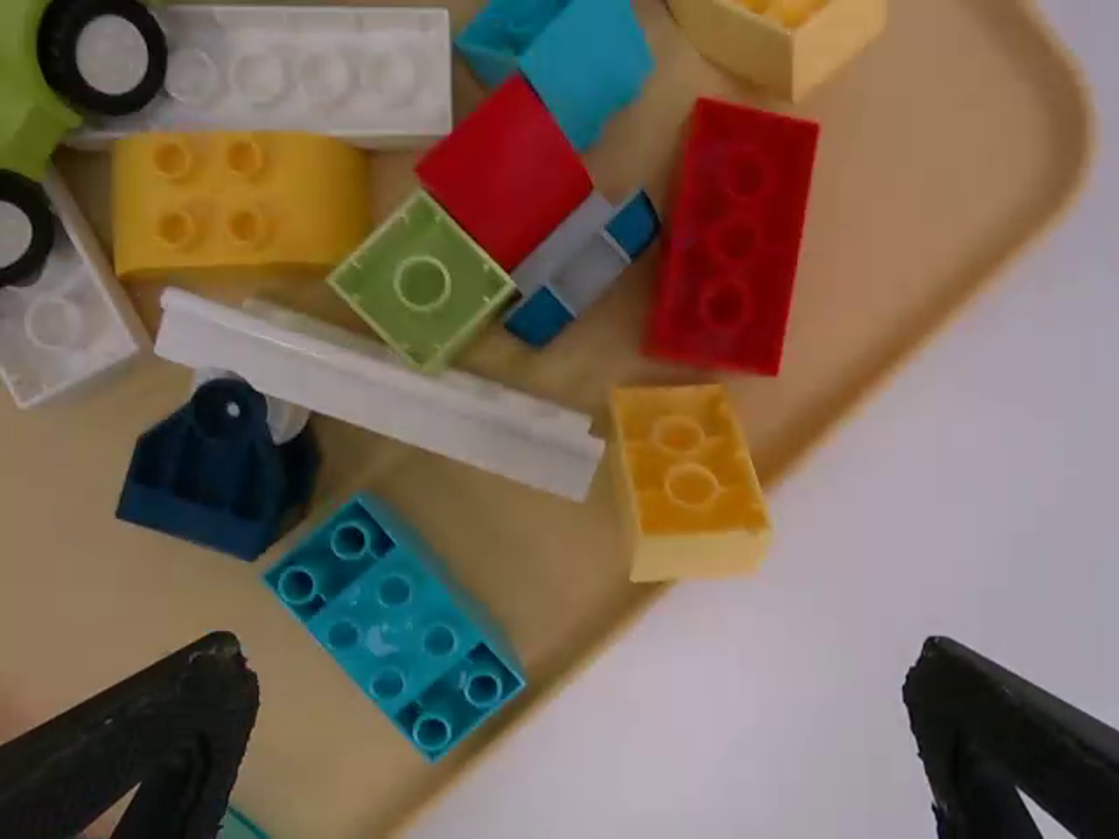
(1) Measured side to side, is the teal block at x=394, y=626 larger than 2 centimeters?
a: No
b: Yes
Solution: b
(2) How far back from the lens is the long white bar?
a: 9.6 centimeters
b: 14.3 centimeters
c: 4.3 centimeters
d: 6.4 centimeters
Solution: b
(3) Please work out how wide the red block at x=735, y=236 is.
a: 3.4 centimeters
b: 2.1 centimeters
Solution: a
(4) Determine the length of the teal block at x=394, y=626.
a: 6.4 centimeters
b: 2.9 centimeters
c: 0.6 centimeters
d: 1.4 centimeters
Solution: a
